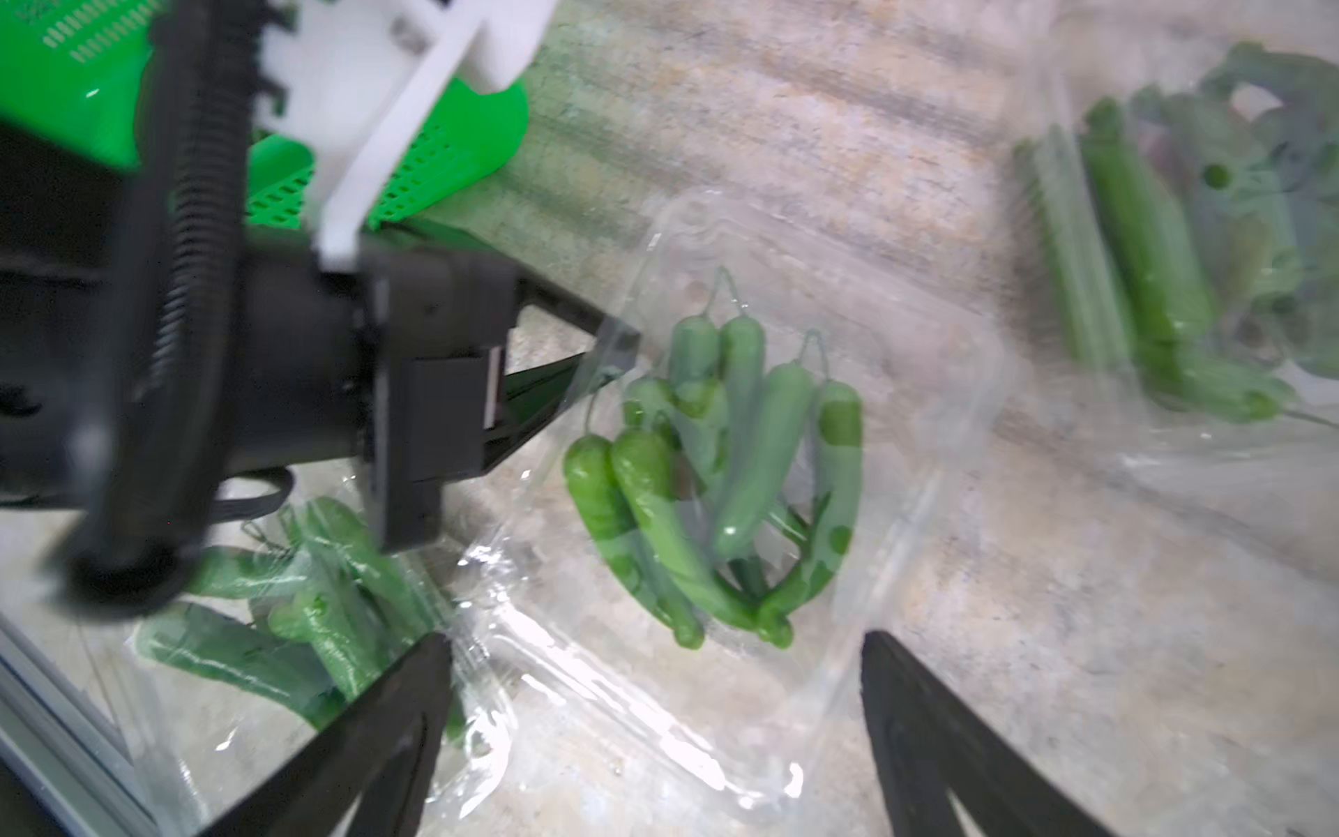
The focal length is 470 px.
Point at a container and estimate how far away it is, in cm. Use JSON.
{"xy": [727, 707], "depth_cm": 21.4}
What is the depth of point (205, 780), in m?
0.253
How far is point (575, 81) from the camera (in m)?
0.272
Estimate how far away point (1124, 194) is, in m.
0.180
